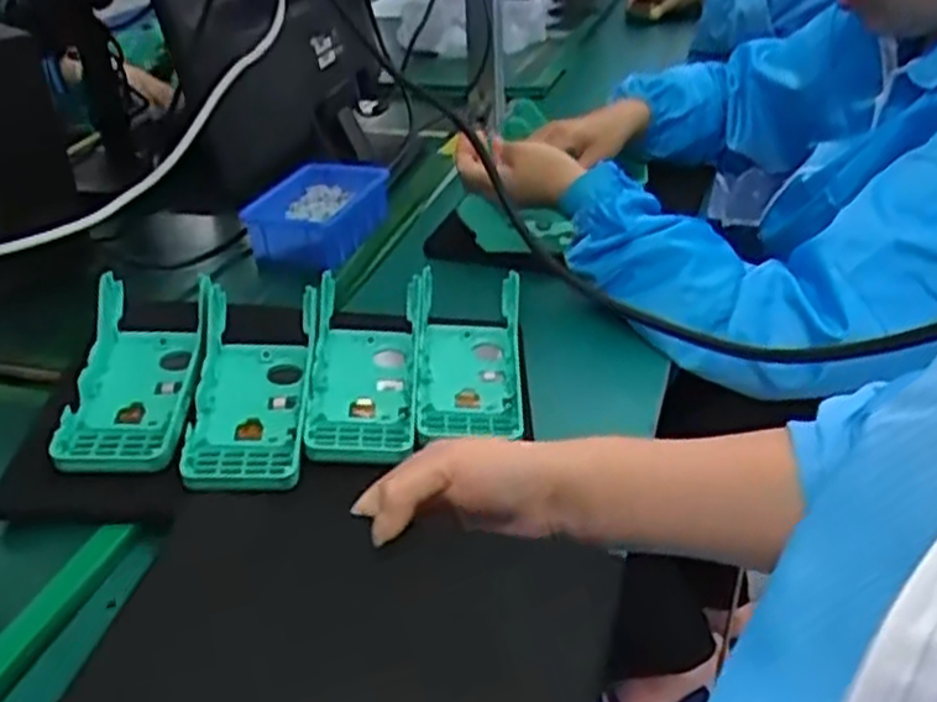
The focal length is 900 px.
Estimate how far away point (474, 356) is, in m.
0.64
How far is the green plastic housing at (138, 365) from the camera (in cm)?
62.6
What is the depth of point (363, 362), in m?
0.61
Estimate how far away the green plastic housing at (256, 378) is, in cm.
62.0
